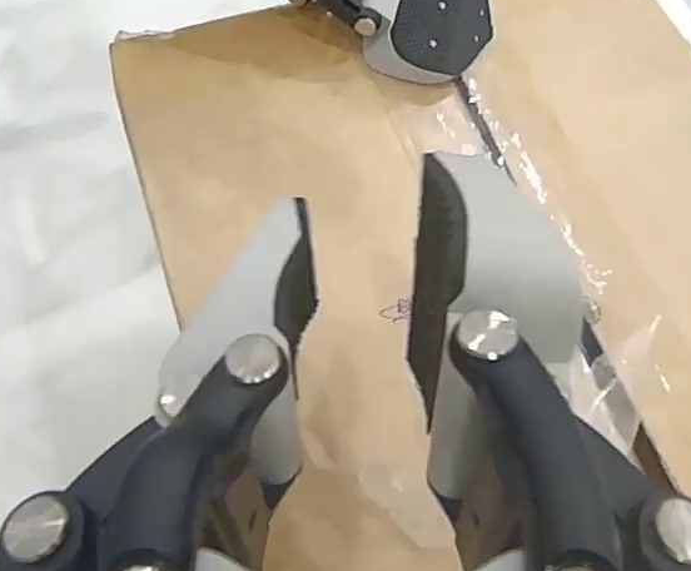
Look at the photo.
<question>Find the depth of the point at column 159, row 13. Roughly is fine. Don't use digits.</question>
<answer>Sixteen inches.</answer>
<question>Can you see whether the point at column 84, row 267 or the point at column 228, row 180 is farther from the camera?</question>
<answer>The point at column 84, row 267.</answer>
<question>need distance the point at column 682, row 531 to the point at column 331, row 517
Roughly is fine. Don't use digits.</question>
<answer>Four inches.</answer>
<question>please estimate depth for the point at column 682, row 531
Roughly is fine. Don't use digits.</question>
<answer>Three inches.</answer>
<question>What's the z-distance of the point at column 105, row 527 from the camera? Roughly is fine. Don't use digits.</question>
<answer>Three inches.</answer>
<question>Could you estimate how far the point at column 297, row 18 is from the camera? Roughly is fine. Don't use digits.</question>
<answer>Nine inches.</answer>
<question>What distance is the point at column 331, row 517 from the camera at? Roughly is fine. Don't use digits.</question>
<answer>Seven inches.</answer>
